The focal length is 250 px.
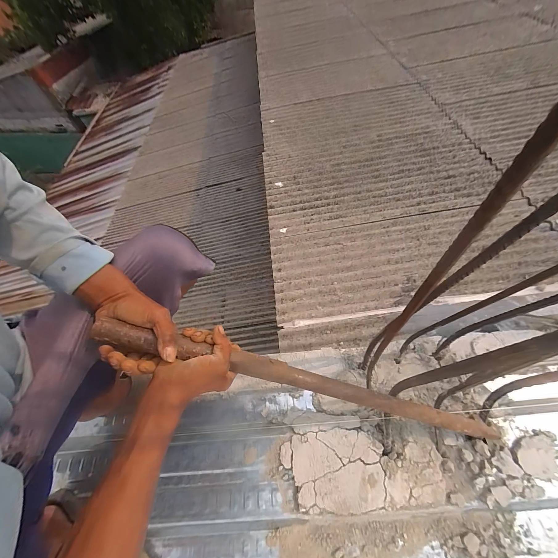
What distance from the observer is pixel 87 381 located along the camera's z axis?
1.408ft

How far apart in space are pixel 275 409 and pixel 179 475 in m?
0.23

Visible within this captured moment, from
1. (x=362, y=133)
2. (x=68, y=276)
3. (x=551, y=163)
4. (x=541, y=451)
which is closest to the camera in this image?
(x=68, y=276)

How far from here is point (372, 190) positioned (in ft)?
6.34

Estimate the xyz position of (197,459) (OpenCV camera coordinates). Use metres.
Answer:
(-0.163, 0.364, 0.499)

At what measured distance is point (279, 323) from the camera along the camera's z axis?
1426mm

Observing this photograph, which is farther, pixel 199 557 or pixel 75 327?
pixel 199 557

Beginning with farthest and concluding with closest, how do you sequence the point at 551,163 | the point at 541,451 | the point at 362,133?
the point at 362,133 → the point at 551,163 → the point at 541,451

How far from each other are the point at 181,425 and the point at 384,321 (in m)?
1.08

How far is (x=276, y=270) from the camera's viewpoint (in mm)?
1643

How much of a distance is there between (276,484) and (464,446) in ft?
1.19

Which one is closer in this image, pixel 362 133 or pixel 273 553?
pixel 273 553

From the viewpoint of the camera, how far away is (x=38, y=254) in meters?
0.30

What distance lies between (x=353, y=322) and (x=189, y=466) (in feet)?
3.45

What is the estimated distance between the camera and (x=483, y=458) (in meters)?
0.46

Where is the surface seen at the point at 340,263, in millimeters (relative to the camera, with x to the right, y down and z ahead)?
(392, -99, 1583)

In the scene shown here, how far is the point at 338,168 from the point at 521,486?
6.985ft

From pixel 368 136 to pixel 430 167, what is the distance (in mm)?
655

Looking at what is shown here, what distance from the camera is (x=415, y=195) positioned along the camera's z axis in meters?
1.82

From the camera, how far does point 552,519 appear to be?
0.47 meters

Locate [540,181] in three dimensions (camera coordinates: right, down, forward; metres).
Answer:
(1.825, -0.678, 1.731)

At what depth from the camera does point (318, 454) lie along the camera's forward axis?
0.48 metres

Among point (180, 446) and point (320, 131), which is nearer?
point (180, 446)
